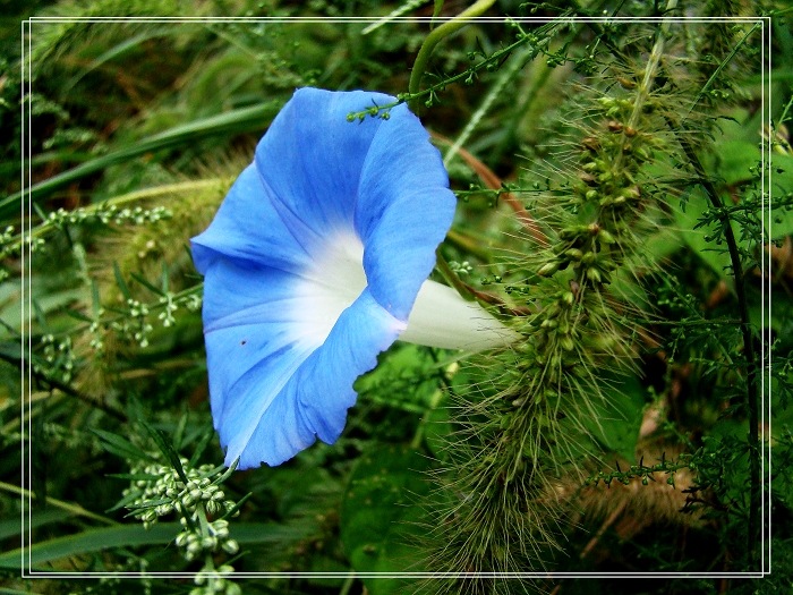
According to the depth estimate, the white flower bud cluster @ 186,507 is 18.5cm from the camera.
